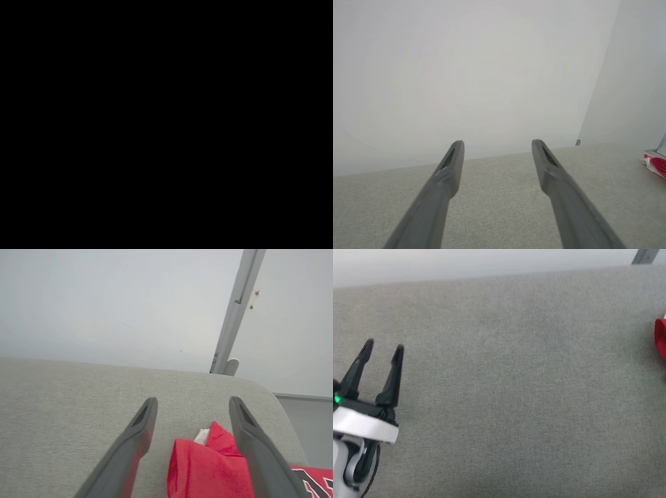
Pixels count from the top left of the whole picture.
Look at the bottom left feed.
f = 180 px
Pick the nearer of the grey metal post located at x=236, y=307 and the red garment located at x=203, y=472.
red garment
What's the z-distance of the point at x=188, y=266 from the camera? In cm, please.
38.1
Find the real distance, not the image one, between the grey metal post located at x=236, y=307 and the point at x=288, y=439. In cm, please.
36.1
